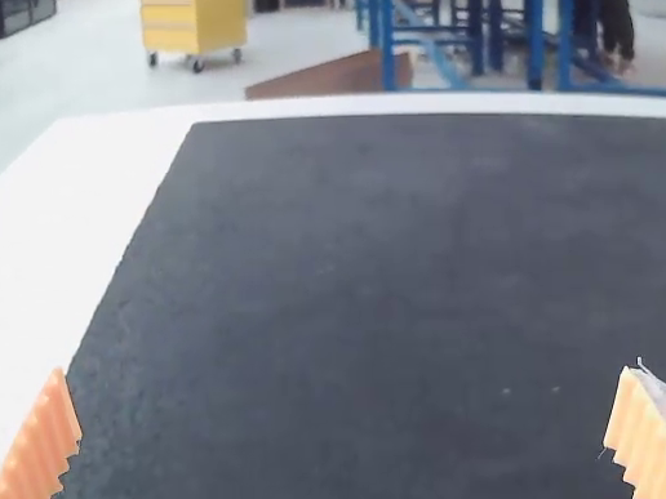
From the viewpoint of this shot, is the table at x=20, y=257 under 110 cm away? yes
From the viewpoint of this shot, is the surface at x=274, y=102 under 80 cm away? no
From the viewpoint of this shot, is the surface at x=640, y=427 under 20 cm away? yes
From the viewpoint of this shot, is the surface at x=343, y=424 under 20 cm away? no
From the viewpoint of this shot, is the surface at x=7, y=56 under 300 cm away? no
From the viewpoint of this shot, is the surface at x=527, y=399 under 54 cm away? yes
